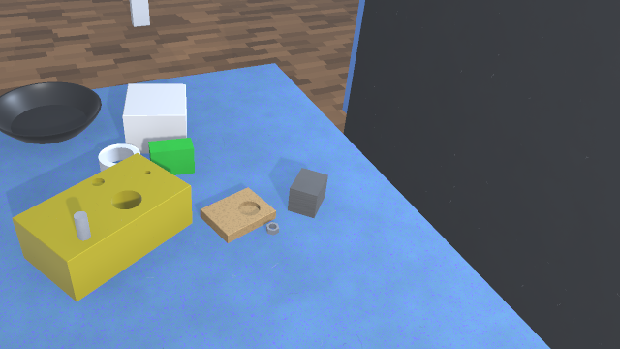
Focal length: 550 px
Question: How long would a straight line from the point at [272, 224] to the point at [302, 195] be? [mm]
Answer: 47 millimetres

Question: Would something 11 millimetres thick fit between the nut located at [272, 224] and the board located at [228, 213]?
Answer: Nope

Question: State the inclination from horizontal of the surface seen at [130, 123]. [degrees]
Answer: 90 degrees

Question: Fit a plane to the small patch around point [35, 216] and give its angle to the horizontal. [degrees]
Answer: 0 degrees

